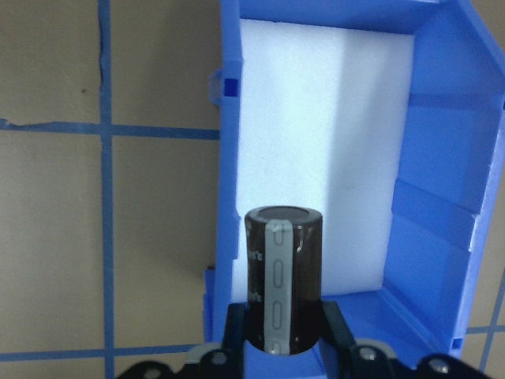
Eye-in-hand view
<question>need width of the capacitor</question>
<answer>0.029m</answer>
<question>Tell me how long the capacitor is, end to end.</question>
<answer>0.057m</answer>
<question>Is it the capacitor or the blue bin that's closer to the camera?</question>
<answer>the capacitor</answer>
